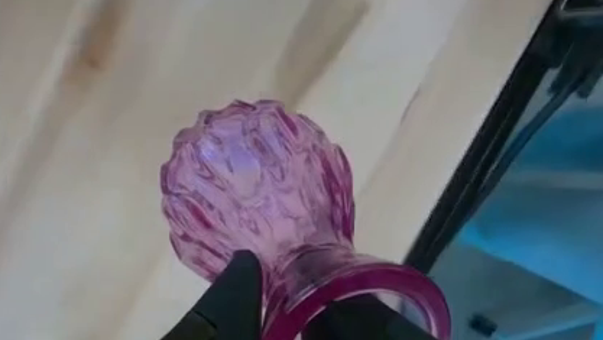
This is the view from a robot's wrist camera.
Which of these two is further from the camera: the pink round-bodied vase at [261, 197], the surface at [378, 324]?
pink round-bodied vase at [261, 197]
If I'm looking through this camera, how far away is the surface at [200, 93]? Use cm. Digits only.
24.4
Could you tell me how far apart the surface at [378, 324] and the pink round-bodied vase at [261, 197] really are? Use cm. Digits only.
5.4
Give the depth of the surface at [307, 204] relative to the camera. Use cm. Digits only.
11.7
